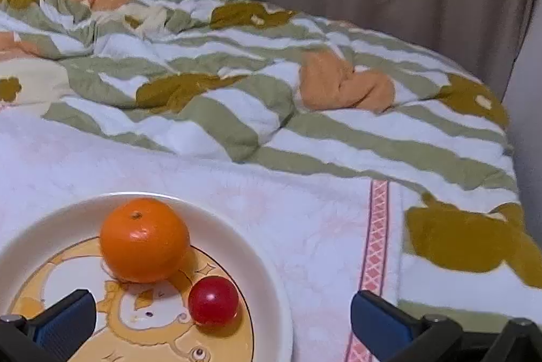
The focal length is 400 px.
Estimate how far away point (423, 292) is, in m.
0.402
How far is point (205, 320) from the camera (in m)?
0.233
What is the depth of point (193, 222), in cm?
28.2
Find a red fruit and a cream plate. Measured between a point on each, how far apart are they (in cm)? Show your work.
Red fruit: at (214, 298), depth ≈ 23.4 cm
Cream plate: at (145, 349), depth ≈ 23.4 cm
Gap in the image plane ≈ 5.5 cm
Depth gap = 23.4 - 23.4 = 0.0 cm
Straight-line distance = √(gap in the image plane² + depth gap²) = √(5.5² + 0.0²) = 5.5 cm
